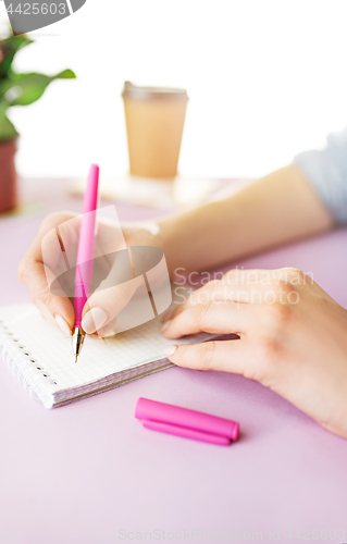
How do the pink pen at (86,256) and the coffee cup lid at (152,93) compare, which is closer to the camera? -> the pink pen
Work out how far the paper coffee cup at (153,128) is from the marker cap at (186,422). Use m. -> 0.477 m
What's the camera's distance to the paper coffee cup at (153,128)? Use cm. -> 81.4 cm
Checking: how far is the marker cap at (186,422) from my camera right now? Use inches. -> 16.3 in
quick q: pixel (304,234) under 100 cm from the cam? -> yes
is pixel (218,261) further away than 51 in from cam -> no
